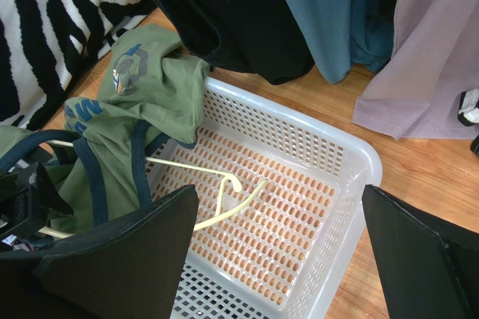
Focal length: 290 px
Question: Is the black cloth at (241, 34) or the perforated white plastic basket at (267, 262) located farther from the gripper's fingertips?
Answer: The perforated white plastic basket.

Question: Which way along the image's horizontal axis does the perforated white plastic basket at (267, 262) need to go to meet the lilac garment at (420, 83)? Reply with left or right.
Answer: Right.

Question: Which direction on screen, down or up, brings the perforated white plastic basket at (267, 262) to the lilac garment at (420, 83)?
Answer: Up.

